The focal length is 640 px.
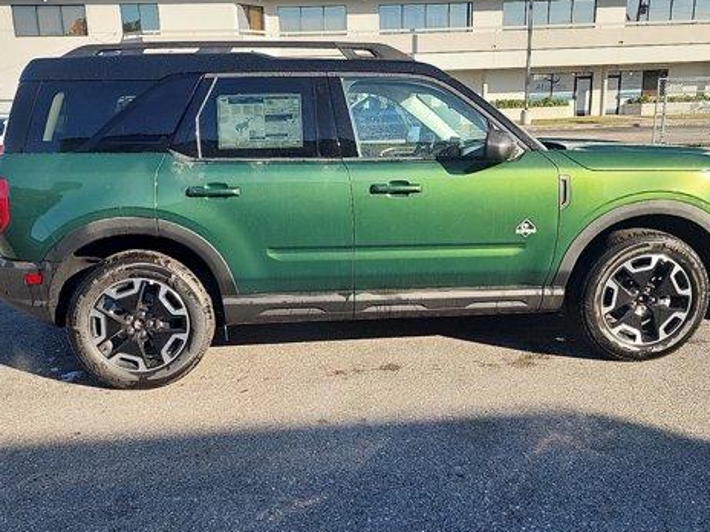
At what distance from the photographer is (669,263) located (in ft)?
13.5

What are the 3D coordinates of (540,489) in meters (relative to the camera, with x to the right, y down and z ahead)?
(0.80, 0.97, 2.82)

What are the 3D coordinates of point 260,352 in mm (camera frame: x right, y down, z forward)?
(-651, 596, 4395)

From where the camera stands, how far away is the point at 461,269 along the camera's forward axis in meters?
4.00

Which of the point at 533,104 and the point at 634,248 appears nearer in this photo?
the point at 634,248

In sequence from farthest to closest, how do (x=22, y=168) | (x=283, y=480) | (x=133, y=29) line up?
(x=133, y=29) > (x=22, y=168) > (x=283, y=480)

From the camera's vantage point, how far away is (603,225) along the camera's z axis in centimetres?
405

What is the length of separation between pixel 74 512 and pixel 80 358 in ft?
4.30

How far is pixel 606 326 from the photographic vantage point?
4.13 m

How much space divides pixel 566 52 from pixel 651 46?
513cm

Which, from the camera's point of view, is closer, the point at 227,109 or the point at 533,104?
the point at 227,109

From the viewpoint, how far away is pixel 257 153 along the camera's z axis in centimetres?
378

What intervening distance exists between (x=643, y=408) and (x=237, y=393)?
7.44 ft

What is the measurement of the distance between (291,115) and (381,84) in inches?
23.2

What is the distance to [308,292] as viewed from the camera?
3.94m

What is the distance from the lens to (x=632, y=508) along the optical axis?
270cm

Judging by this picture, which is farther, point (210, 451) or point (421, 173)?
point (421, 173)

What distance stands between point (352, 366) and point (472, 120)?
1.73 metres

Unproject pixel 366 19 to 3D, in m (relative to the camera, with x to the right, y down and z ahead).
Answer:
(0.66, -14.61, 37.72)

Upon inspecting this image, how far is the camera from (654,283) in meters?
4.14

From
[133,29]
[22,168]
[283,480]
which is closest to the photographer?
[283,480]

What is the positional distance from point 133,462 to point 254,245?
1.39 metres

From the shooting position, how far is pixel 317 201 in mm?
3756
